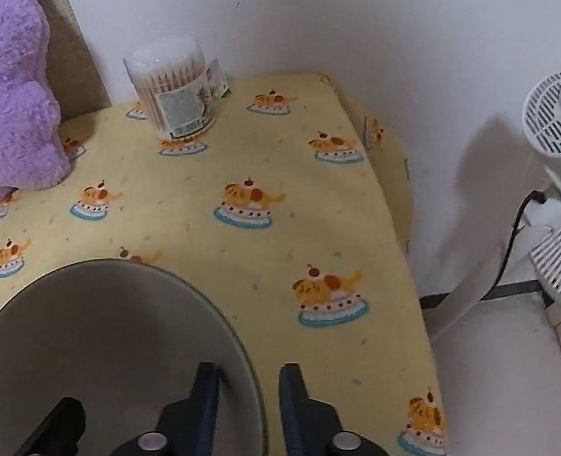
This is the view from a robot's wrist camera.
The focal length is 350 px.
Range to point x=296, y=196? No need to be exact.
Around 22 cm.
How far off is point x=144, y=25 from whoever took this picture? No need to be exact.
It's 26 cm away.
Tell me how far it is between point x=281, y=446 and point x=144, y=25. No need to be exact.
My estimate is 33 cm.
